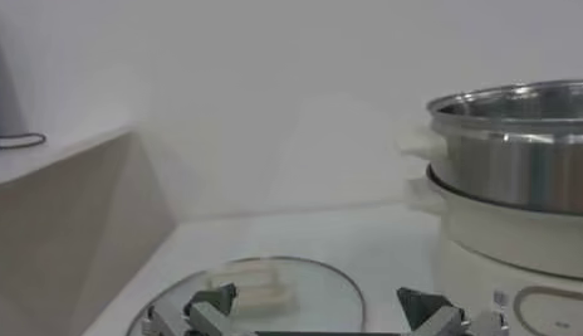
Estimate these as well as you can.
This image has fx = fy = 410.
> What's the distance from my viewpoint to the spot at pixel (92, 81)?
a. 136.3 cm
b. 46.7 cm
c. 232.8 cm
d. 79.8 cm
d
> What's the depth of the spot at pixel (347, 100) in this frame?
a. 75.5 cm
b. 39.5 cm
a
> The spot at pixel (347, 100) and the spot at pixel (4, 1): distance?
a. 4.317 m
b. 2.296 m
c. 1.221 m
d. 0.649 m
d
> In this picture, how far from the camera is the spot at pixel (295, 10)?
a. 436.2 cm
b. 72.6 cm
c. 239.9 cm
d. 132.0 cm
b
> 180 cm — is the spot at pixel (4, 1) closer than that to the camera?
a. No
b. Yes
b
